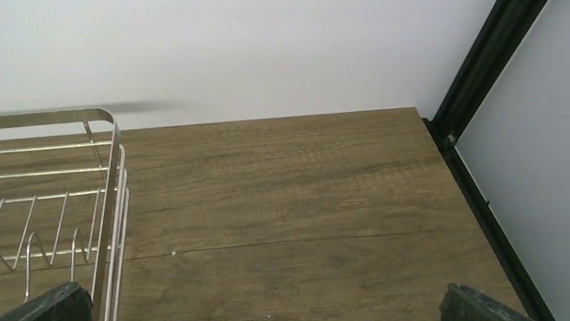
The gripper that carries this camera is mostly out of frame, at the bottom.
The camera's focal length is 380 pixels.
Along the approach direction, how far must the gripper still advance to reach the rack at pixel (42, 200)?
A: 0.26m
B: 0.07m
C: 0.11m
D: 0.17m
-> A
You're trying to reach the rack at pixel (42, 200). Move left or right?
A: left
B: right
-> A
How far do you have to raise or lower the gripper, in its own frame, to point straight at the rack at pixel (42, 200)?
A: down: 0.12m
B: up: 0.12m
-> A
